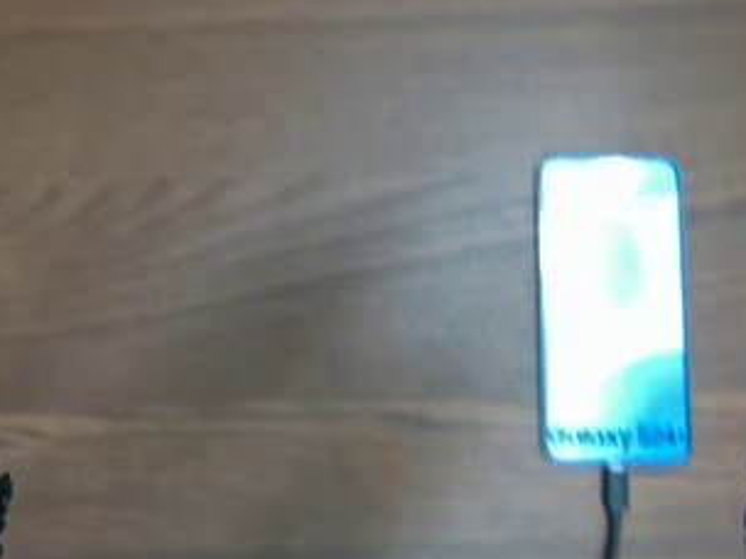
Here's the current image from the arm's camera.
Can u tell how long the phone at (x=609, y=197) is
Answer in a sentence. The estimate for the length of the phone at (x=609, y=197) is 15.9 centimeters.
